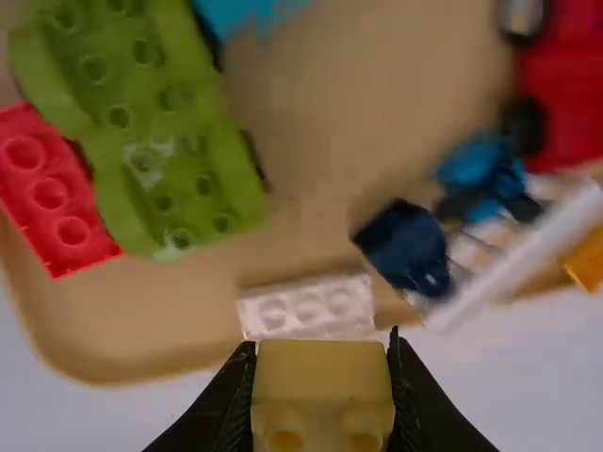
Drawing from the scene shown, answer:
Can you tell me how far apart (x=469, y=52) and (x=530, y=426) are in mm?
258

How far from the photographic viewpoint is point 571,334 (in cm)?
24.0

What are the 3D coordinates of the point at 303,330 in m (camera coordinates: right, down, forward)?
(-0.003, 0.050, 0.181)

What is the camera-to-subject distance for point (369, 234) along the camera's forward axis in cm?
17.2

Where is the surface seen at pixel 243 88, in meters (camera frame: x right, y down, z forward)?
(-0.027, -0.058, 0.150)

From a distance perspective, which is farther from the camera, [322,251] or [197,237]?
[322,251]

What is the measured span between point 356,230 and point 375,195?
0.063 ft

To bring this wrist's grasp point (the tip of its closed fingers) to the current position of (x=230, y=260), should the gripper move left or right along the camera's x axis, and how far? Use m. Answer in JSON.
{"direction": "left", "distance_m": 0.038}

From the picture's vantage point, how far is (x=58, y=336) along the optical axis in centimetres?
16.4

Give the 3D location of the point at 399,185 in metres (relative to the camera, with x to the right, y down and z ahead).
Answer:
(0.043, -0.021, 0.178)

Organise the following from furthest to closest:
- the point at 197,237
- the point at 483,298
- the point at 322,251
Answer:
the point at 322,251 > the point at 483,298 > the point at 197,237

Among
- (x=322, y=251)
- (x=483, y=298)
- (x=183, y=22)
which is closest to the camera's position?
(x=183, y=22)

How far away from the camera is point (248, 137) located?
0.157 metres

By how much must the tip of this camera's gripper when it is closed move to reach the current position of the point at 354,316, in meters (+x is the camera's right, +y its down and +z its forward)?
(0.022, 0.010, 0.091)

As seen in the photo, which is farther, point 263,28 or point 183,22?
point 263,28

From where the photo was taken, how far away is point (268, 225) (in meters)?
0.171

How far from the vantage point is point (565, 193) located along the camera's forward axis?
15.7 centimetres

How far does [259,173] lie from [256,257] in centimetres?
4.0

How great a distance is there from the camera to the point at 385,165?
17.3 centimetres

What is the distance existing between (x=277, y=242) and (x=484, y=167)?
0.328ft

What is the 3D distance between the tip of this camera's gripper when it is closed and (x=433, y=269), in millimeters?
83

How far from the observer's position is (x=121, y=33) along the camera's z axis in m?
0.115

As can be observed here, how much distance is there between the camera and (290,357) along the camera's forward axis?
7.3 centimetres

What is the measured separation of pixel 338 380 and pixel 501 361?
21.2 centimetres

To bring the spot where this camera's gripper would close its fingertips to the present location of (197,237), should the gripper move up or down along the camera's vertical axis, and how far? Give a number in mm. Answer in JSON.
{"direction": "up", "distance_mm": 31}

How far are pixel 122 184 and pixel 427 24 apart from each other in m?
0.138

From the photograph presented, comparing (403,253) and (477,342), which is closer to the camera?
(403,253)
